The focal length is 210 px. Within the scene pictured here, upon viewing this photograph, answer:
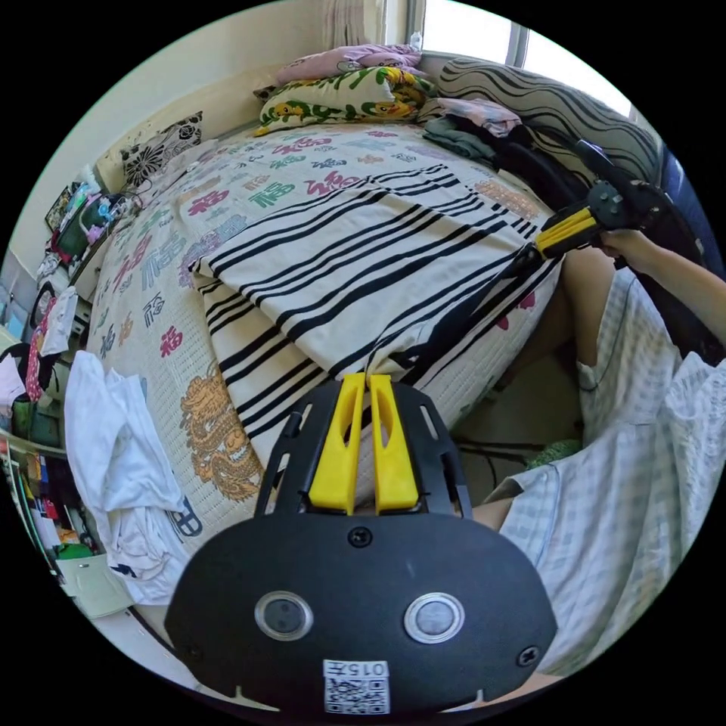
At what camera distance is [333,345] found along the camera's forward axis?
0.248 m

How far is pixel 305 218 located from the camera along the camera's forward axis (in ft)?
1.071

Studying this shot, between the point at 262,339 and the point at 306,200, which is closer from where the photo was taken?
the point at 262,339

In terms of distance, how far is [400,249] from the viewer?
1.007ft

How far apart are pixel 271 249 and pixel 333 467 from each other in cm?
36.3

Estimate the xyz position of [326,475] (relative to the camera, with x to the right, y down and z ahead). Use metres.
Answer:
(-0.014, 0.036, 0.068)

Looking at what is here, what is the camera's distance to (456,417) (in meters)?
0.290

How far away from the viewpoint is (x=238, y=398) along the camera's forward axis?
0.829ft

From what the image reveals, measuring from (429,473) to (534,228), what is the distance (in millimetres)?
622

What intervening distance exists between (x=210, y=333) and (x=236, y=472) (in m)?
0.213

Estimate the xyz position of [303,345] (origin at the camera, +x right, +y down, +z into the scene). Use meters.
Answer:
(-0.076, -0.030, 0.248)

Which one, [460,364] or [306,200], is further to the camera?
[306,200]

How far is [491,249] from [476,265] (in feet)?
0.216

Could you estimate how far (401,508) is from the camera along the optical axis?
2.37 inches

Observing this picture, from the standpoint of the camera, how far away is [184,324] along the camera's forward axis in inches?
11.60

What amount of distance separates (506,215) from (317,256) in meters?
0.468

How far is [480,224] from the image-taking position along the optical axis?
33.6 centimetres

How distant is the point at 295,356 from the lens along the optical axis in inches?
10.75

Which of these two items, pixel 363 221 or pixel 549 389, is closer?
pixel 363 221

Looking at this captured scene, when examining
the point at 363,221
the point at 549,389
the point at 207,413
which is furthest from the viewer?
the point at 549,389

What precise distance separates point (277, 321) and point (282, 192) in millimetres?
425

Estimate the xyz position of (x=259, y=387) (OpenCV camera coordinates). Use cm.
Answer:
(-14.2, 2.2, 25.9)

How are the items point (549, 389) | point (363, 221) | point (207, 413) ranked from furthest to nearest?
point (549, 389) → point (363, 221) → point (207, 413)
